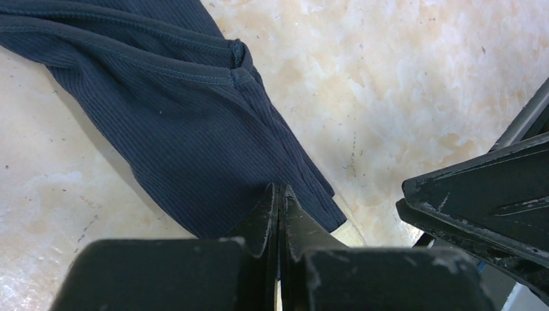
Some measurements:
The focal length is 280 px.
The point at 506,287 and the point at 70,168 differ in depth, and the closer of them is the point at 70,168.
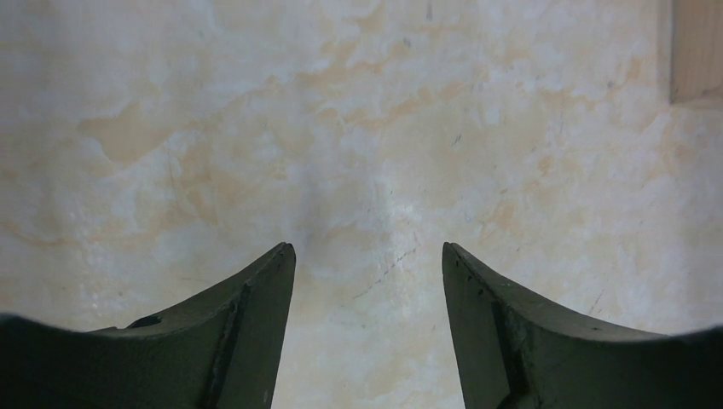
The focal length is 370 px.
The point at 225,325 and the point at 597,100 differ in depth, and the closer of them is the point at 225,325.
